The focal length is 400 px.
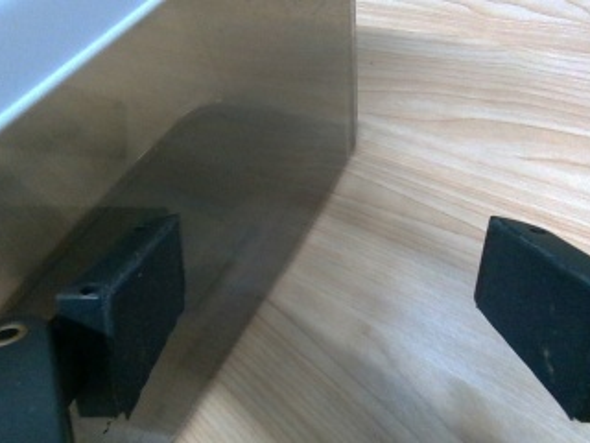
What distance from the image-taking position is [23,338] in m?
0.057

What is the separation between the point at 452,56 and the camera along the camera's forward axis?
23.3 cm

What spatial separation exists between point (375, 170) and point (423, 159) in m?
0.023

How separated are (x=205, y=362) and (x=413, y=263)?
90 millimetres

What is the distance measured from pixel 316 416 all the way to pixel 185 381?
0.170ft

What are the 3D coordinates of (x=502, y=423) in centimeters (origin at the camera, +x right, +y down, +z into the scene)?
(6.2, 6.1, 12.0)

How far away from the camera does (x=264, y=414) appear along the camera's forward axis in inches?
5.40

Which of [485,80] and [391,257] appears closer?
[391,257]

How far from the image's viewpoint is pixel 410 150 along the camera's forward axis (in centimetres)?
19.6

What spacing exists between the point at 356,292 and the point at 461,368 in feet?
0.147

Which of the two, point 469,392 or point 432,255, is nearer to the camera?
point 469,392

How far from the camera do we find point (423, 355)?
0.451 ft

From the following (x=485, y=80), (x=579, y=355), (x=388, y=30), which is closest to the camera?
(x=579, y=355)

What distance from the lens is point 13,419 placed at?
0.147 feet

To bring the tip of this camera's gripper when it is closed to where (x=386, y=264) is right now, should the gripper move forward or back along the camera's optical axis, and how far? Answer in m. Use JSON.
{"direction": "forward", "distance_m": 0.049}

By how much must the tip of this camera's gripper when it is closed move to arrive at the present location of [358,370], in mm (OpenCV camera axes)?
(14, 45, 27)

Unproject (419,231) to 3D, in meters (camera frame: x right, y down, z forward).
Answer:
(0.052, 0.004, 0.168)

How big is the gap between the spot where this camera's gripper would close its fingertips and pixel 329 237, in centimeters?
6.4

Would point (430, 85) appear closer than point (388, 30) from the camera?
Yes

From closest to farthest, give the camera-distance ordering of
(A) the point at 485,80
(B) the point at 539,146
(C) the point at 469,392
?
1. (C) the point at 469,392
2. (B) the point at 539,146
3. (A) the point at 485,80

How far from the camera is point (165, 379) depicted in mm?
153

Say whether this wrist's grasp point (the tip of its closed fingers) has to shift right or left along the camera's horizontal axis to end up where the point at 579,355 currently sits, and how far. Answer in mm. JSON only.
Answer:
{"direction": "right", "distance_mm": 41}

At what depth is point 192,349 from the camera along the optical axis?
15.8cm

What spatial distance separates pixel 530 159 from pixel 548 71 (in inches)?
2.58

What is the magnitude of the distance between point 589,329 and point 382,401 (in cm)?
7.9

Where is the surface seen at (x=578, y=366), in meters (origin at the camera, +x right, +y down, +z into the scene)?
(0.049, 0.025, 0.069)

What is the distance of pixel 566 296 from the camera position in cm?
7.1
